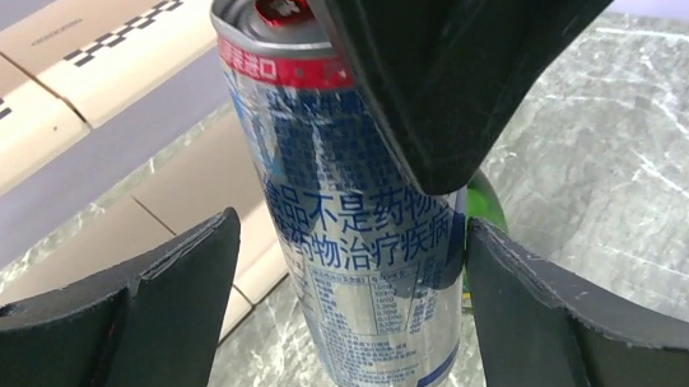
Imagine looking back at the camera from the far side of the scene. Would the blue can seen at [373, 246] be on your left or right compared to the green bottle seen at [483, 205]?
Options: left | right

right

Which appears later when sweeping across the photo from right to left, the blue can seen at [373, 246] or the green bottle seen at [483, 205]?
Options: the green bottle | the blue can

the blue can

